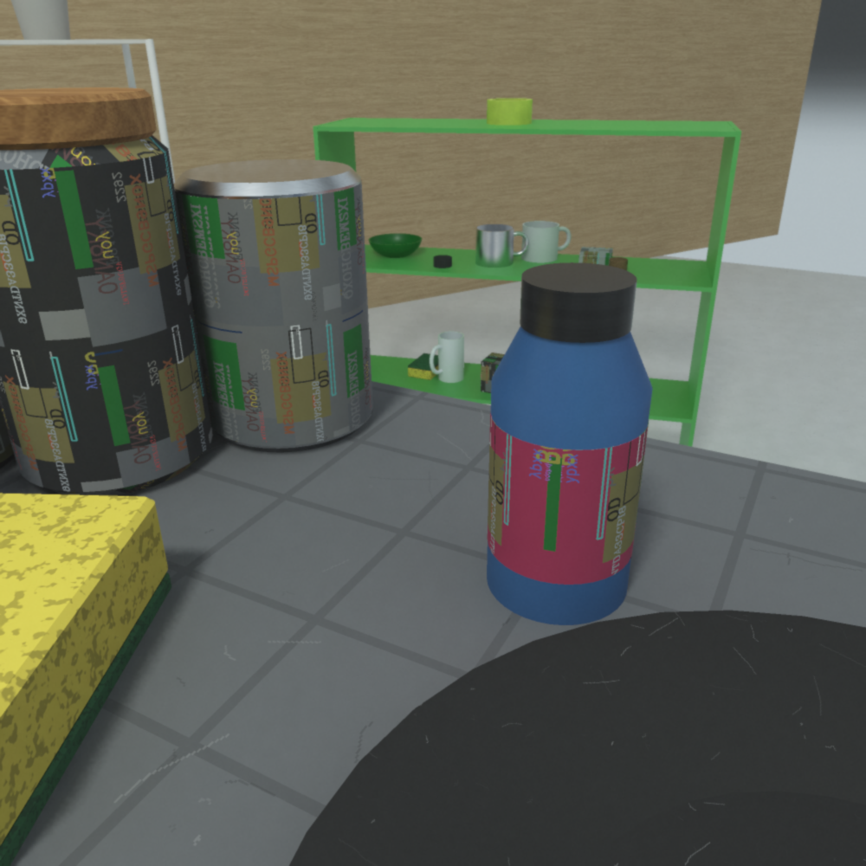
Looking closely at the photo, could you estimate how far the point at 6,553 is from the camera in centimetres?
20.5

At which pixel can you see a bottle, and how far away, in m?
(567, 447), 0.202 m

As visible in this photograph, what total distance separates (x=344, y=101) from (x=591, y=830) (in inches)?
131.19

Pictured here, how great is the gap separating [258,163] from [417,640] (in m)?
0.214

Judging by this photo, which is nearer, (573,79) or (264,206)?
(264,206)

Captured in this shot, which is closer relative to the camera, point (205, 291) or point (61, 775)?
point (61, 775)

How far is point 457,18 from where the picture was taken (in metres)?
3.255

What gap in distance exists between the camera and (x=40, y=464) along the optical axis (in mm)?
286

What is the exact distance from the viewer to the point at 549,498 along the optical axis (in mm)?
210

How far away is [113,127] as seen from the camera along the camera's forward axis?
250mm

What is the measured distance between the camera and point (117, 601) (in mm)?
207

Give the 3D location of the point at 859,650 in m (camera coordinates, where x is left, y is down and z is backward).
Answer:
(-0.107, 0.055, -0.194)

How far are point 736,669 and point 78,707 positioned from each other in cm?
16.2

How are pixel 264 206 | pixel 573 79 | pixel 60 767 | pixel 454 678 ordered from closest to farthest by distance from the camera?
1. pixel 60 767
2. pixel 454 678
3. pixel 264 206
4. pixel 573 79

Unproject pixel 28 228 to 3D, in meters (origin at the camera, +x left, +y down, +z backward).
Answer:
(0.129, -0.065, -0.245)

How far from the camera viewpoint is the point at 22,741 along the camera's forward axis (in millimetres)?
165

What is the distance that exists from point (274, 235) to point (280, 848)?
20.2 centimetres

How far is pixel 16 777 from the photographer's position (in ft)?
0.535
